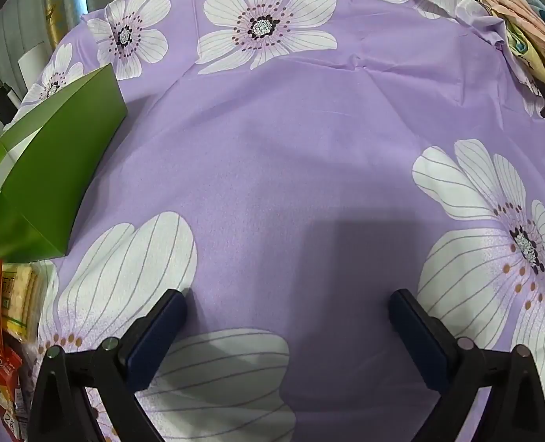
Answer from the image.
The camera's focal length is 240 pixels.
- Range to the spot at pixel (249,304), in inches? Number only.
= 4
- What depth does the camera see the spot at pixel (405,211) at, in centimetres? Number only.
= 12
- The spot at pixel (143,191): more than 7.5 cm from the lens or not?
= yes
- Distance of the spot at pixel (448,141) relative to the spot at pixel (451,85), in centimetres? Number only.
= 15
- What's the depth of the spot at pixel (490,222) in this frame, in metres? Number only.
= 0.11
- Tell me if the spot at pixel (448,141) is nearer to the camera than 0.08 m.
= no
